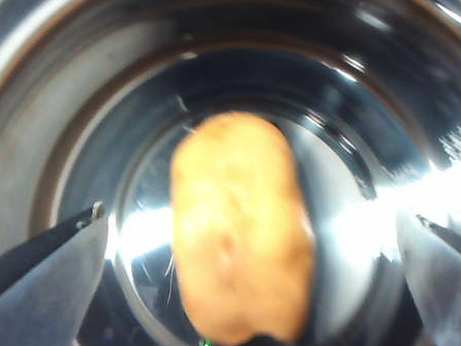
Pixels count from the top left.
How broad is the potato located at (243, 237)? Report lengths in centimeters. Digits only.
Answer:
5.4
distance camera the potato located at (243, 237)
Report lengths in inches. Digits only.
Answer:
6.9
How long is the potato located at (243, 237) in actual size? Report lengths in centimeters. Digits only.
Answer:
9.1
